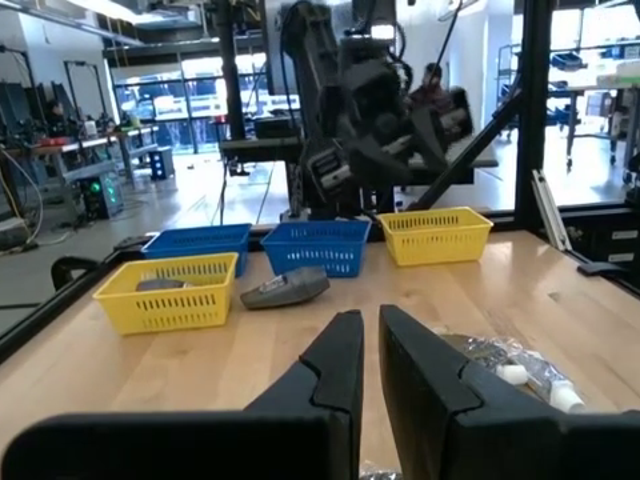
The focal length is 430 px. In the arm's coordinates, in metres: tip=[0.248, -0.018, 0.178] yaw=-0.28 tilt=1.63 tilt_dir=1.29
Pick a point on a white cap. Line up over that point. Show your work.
White cap: at (560, 392)
Going straight down, the gripper lands: below the image
Offset right in the image: about 0.155 m
Offset up in the image: about 0.184 m
Image right, in the arm's axes = (cos(yaw), sin(yaw)) = (cos(-0.28), sin(-0.28)) = (0.961, -0.276)
Image up, in the arm's axes = (-sin(yaw), cos(yaw)) = (0.276, 0.961)
Move = offset right * image right + offset up * image up = 0.155 * (0.961, -0.276) + 0.184 * (0.276, 0.961) = (0.200, 0.134) m
Goal = tip + move = (0.248, -0.018) + (0.200, 0.134) = (0.448, 0.116) m
Distance to move = sqrt(0.200^2 + 0.134^2) = 0.241 m
Lined up before moving (within 0.02 m)? 0.241 >= 0.02, so no
